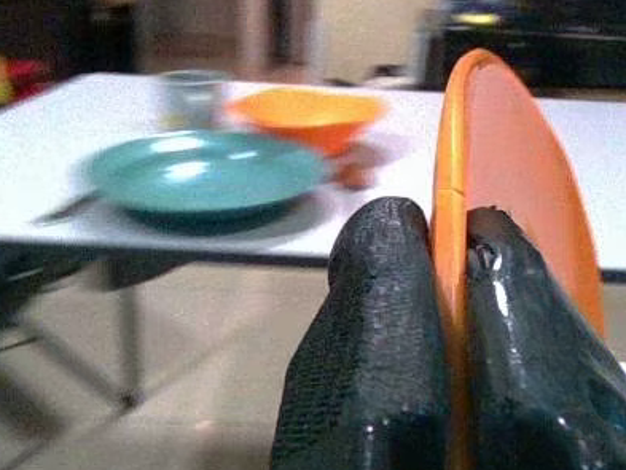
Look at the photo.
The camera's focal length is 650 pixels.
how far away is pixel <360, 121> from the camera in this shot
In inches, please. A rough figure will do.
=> 29 in
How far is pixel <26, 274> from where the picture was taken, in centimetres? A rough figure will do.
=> 91 cm
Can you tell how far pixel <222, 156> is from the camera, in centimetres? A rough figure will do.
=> 70 cm
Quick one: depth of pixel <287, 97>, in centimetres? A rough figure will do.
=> 83 cm
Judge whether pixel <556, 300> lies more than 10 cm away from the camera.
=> no
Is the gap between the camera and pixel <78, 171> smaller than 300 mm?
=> no
